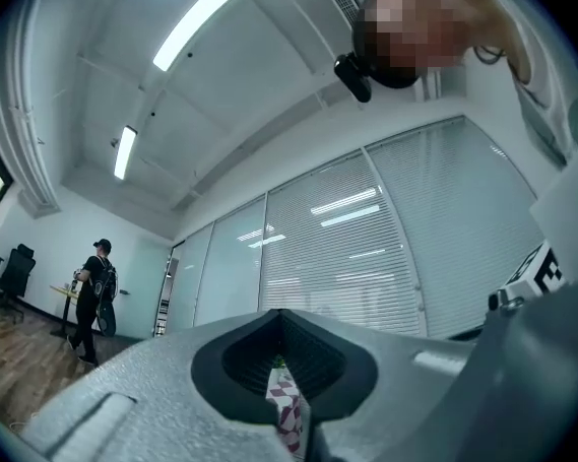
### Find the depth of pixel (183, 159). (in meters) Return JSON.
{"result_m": 2.451}

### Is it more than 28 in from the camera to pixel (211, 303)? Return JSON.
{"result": true}

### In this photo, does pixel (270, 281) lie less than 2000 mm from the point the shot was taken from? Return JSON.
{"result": true}

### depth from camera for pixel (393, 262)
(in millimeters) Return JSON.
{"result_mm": 797}

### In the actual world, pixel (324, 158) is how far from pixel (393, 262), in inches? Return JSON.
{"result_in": 45.3}

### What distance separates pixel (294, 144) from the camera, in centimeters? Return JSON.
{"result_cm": 190.7}

